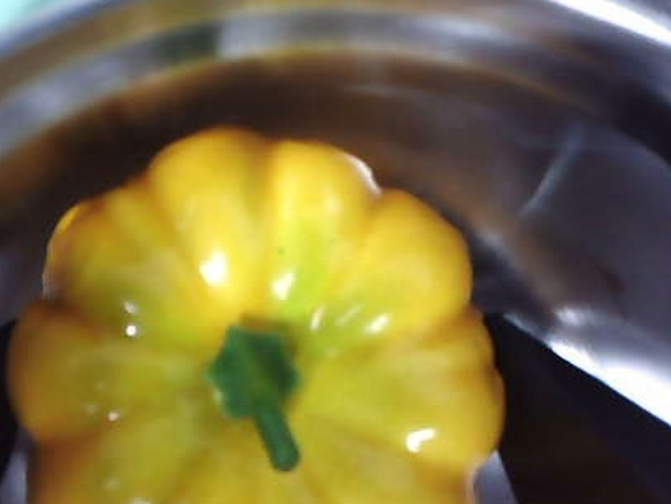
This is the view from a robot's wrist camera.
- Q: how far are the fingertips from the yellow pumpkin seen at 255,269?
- 3 cm.
